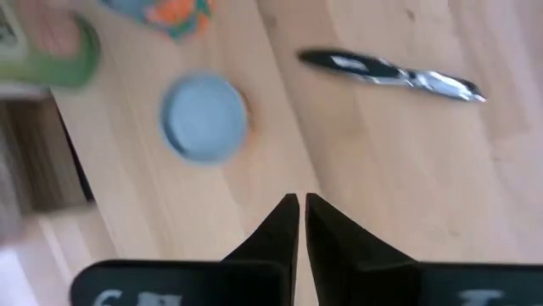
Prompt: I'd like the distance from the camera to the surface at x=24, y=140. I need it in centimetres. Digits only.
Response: 24.9

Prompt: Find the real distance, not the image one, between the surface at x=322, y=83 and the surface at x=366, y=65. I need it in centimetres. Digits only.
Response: 4.0

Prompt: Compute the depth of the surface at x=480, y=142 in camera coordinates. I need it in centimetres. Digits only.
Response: 23.9

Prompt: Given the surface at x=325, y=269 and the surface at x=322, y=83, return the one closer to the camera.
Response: surface at x=325, y=269

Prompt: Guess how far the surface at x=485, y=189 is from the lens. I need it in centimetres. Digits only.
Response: 24.3

